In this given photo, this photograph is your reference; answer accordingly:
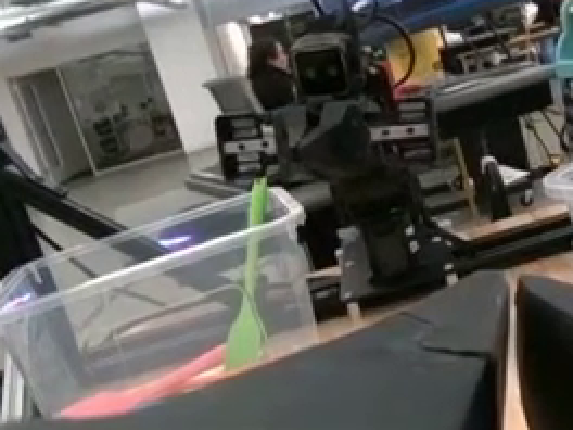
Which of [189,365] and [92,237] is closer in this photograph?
[189,365]

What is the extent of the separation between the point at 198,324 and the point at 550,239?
0.385m

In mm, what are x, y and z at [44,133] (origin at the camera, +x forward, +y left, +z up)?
(5366, 1639, 578)

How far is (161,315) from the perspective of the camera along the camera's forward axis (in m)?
0.579

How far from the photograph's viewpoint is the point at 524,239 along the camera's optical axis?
76.1 cm

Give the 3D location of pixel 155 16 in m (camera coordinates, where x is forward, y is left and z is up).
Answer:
(5.280, 0.904, 1.423)

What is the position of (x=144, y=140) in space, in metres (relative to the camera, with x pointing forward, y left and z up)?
(5.429, 0.991, 0.550)

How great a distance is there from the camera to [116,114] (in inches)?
212.02

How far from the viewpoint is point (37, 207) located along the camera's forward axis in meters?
0.761

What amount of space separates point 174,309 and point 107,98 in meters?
5.013

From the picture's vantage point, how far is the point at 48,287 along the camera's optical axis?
2.408 feet

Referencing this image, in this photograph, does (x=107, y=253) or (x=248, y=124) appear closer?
(x=248, y=124)

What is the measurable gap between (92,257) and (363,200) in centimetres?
26.7

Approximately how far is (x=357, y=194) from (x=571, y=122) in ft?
0.750

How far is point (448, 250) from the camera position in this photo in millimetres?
751

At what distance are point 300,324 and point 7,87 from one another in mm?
5123

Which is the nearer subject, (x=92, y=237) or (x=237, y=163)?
(x=237, y=163)

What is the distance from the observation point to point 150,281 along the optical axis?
0.568 m

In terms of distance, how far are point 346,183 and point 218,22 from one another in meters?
4.839

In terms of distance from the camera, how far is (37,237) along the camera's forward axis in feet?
2.538

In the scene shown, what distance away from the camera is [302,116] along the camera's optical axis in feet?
1.862
